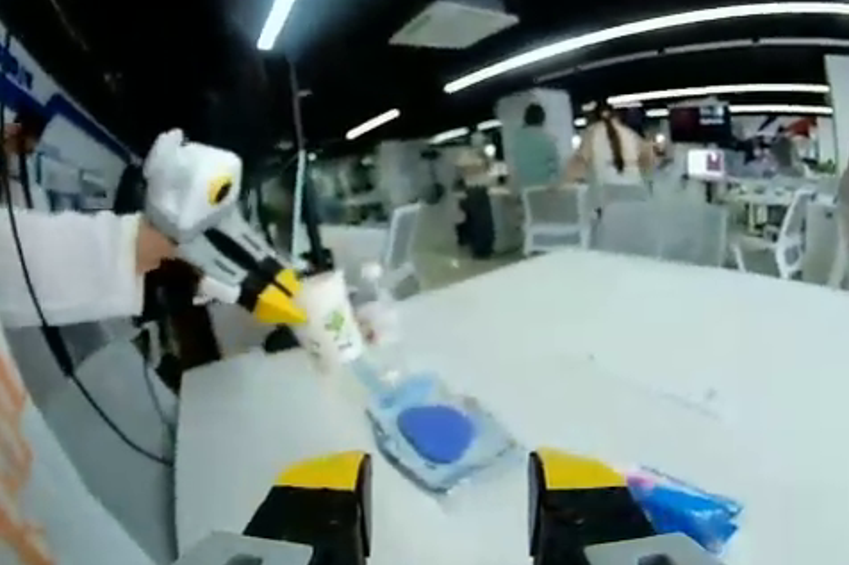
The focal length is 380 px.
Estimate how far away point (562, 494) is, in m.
0.078
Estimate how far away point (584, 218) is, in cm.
257.8
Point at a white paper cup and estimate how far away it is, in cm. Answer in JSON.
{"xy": [327, 334], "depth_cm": 33.9}
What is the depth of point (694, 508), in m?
0.209
